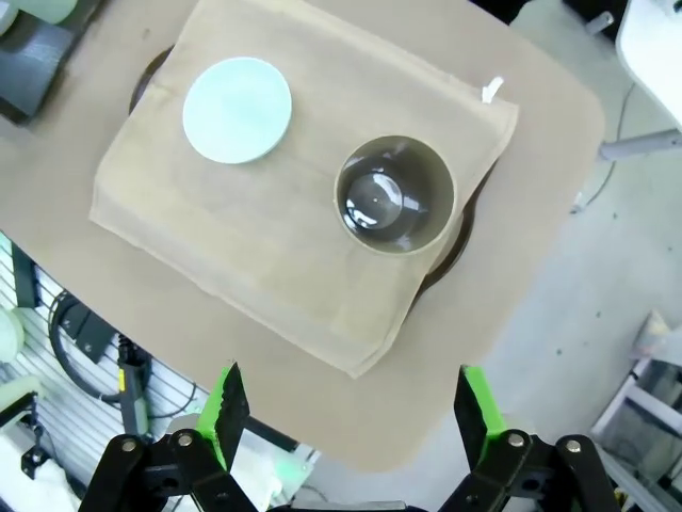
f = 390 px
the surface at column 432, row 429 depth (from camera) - 0.46m
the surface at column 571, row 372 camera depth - 1.41m
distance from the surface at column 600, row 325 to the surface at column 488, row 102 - 1.41m
